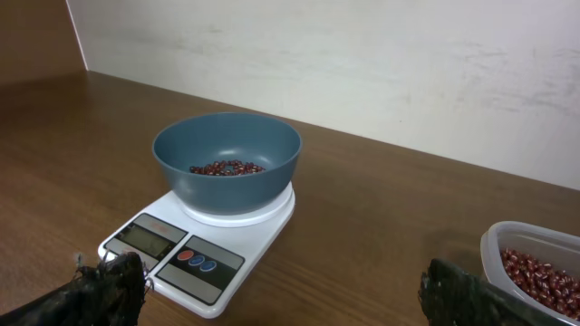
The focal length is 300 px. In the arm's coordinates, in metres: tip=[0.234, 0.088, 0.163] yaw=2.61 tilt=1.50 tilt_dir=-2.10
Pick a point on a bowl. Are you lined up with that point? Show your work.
Bowl: pixel (246, 137)
Spot straight below the gripper: below the picture
Error right in the picture ≈ -0.055 m
Error up in the picture ≈ 0.315 m
Picture right, in the arm's axes = (cos(yaw), sin(yaw)) = (cos(2.61), sin(2.61)) = (-0.862, 0.507)
Picture up, in the arm's axes = (-sin(yaw), cos(yaw)) = (-0.507, -0.862)
Move = error right × picture right + error up × picture up = -0.055 × (-0.862, 0.507) + 0.315 × (-0.507, -0.862) = (-0.112, -0.299) m
Goal = tip + move = (0.234, 0.088) + (-0.112, -0.299) = (0.122, -0.211) m
Distance to move = √((-0.112)² + (-0.299)²) = 0.319 m
Lined up (within 0.02 m)? 0.319 ≥ 0.02, so no
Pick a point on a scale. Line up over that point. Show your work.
Scale: pixel (200, 249)
Spot straight below the gripper: below the picture
Error right in the picture ≈ -0.082 m
Error up in the picture ≈ 0.153 m
Picture right, in the arm's axes = (cos(yaw), sin(yaw)) = (cos(2.61), sin(2.61)) = (-0.862, 0.507)
Picture up, in the arm's axes = (-sin(yaw), cos(yaw)) = (-0.507, -0.862)
Move = error right × picture right + error up × picture up = -0.082 × (-0.862, 0.507) + 0.153 × (-0.507, -0.862) = (-0.007, -0.173) m
Goal = tip + move = (0.234, 0.088) + (-0.007, -0.173) = (0.227, -0.085) m
Distance to move = √((-0.007)² + (-0.173)²) = 0.173 m
Lined up before moving (within 0.02 m)? 0.173 ≥ 0.02, so no
